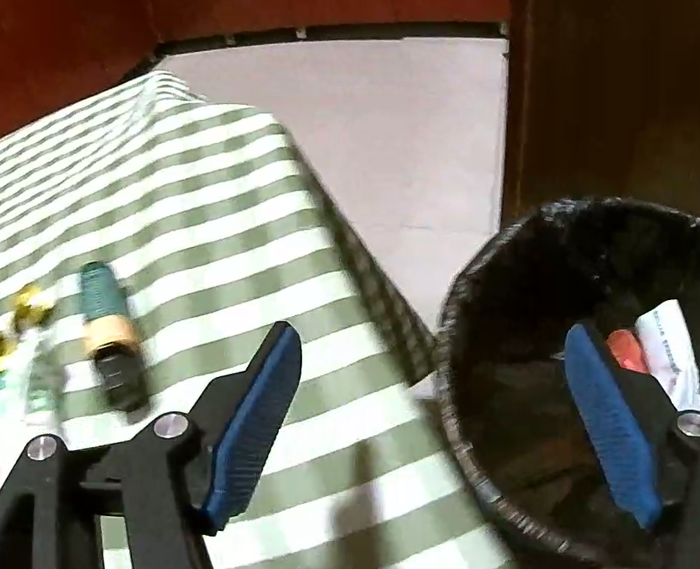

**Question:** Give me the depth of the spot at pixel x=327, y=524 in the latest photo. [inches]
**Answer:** 5.5

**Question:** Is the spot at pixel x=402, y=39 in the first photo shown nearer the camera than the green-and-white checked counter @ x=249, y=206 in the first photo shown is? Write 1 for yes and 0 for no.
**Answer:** 0

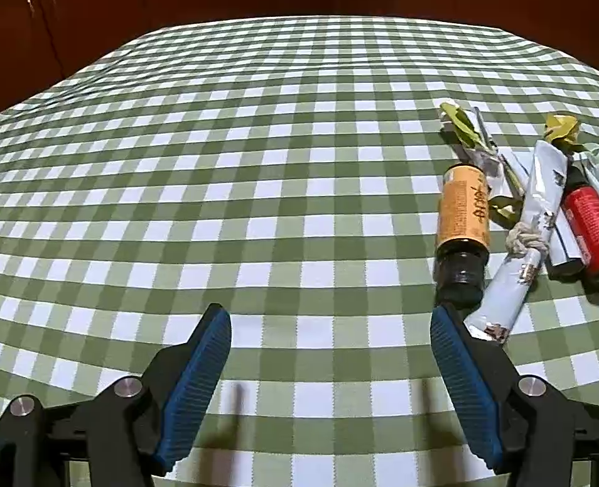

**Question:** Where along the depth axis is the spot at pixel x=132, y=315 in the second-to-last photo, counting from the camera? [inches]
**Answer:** 8.1

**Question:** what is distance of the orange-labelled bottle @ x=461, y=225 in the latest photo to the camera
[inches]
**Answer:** 6.1

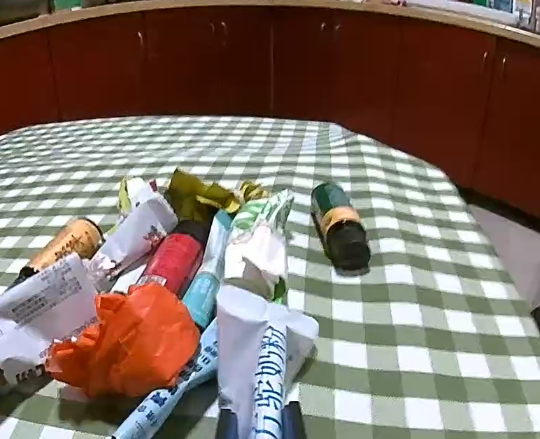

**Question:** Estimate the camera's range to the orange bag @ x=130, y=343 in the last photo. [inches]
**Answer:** 5.4

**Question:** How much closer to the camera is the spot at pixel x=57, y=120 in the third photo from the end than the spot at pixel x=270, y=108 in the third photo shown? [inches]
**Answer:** 70.1

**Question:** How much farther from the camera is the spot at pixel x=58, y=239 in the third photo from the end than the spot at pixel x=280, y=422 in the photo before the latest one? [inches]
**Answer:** 4.6

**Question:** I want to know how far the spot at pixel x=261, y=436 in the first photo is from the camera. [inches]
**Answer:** 3.7

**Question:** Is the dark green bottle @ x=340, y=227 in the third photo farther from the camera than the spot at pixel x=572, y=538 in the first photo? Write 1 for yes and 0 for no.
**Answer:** 1

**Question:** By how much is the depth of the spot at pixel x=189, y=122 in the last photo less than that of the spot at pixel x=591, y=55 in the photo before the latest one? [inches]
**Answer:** 24.4

